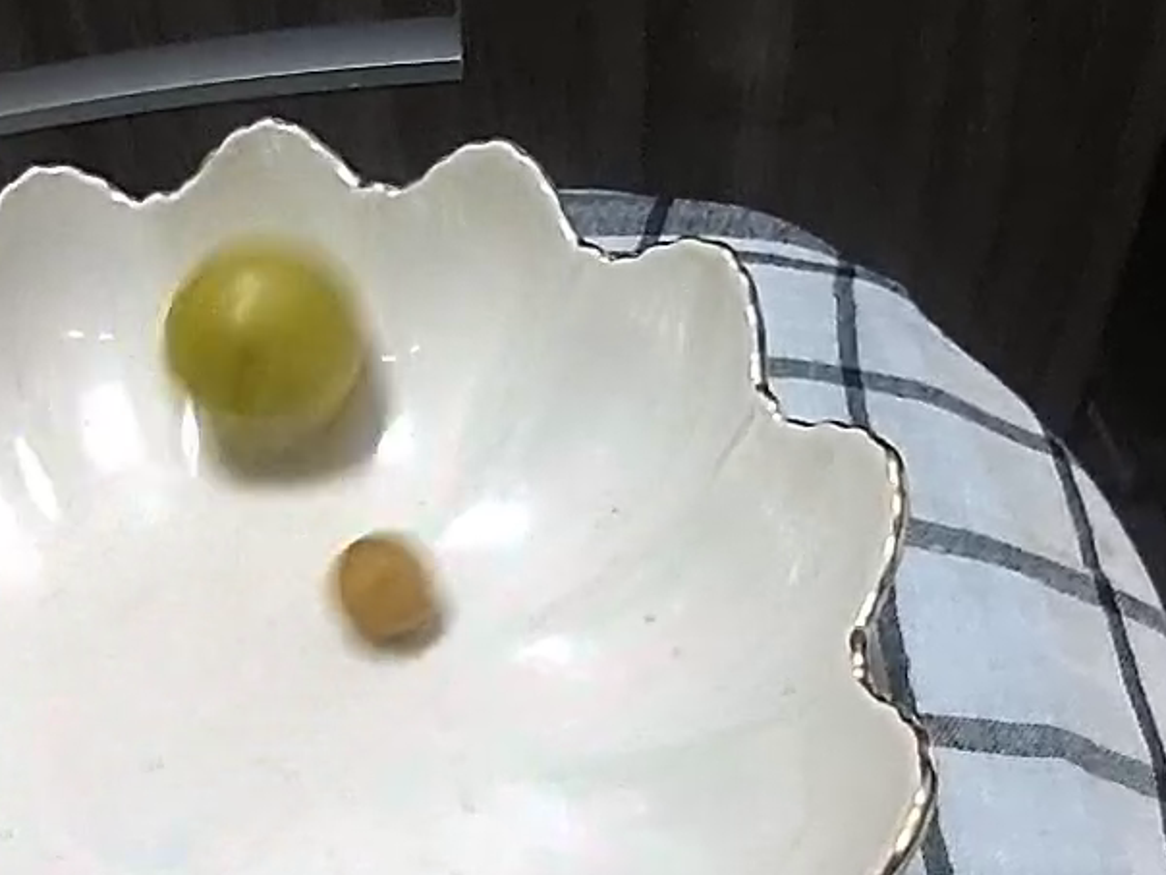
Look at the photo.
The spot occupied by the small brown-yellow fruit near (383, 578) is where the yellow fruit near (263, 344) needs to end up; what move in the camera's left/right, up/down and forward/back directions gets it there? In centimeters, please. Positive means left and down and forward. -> -2.8, +5.2, -0.3
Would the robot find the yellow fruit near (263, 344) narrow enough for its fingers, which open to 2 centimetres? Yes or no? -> No
